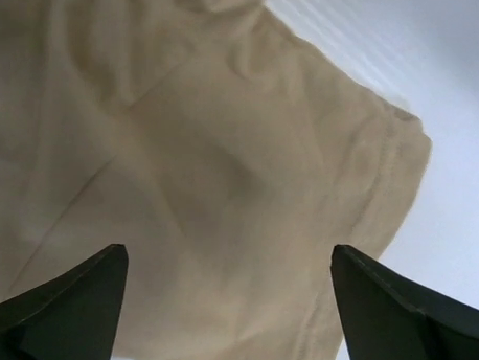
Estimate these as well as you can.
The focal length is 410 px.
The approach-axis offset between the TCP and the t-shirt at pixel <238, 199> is 4.5cm.
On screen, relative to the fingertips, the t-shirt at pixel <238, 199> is higher.
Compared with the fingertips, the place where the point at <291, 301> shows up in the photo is lower.
